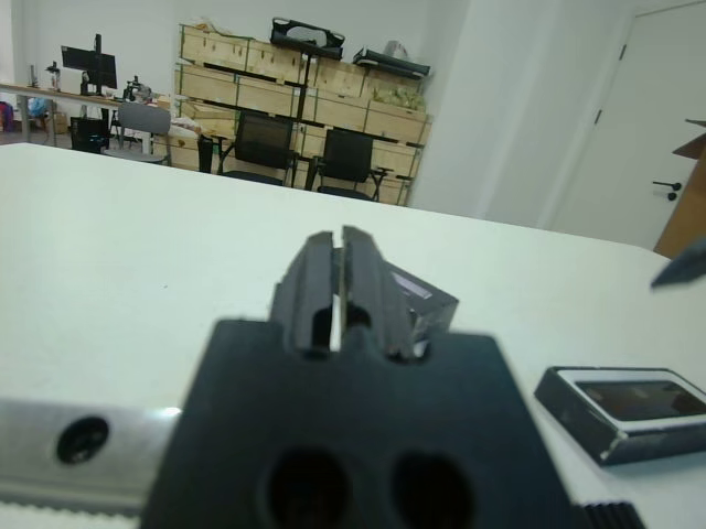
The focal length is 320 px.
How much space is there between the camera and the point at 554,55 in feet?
7.720

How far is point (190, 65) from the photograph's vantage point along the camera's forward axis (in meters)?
2.655

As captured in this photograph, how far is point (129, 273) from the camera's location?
242mm

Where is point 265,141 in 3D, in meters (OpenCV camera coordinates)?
(-0.577, -1.011, 2.623)

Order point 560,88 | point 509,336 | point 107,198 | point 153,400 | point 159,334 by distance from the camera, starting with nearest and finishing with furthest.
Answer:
point 153,400 < point 159,334 < point 509,336 < point 107,198 < point 560,88

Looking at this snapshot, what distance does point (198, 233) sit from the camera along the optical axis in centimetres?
34.9

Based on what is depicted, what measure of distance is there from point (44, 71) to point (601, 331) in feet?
14.134

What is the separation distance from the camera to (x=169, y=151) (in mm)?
2519

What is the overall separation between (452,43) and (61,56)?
3.417 metres

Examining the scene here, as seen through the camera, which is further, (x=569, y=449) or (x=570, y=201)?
(x=570, y=201)

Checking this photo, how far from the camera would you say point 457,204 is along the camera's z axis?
2781 millimetres

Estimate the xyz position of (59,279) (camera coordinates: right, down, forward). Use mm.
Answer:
(-188, 9, 217)

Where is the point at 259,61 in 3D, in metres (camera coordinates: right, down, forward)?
(-0.645, -1.724, 2.716)

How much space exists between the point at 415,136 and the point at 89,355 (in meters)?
3.162

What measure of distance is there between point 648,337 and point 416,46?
342.5 centimetres

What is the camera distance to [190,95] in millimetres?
2735

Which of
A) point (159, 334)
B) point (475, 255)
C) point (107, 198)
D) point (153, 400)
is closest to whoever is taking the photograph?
point (153, 400)

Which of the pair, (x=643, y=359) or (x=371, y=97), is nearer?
(x=643, y=359)

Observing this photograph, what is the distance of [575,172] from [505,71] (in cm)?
93.7

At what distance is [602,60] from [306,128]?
7.527ft

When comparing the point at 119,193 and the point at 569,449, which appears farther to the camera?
the point at 119,193

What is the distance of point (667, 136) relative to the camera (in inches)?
72.73

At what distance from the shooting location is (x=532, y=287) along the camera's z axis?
387 millimetres
